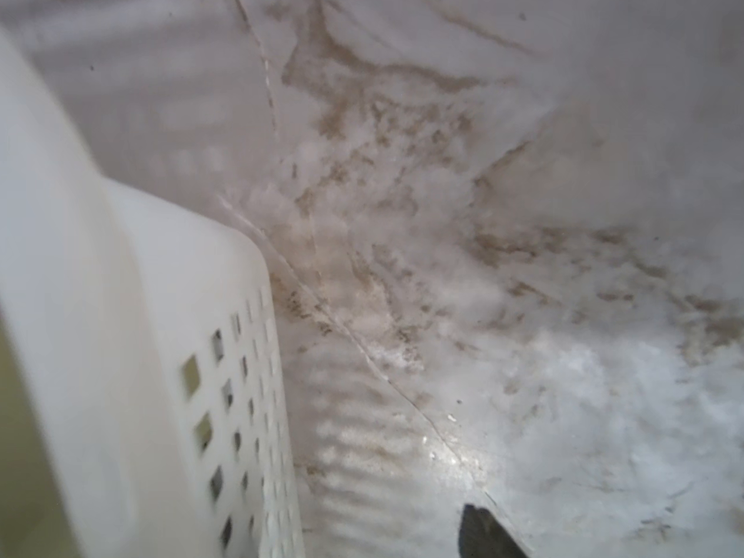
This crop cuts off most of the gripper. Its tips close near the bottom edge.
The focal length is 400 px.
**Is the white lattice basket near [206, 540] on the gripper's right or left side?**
Easy: left.

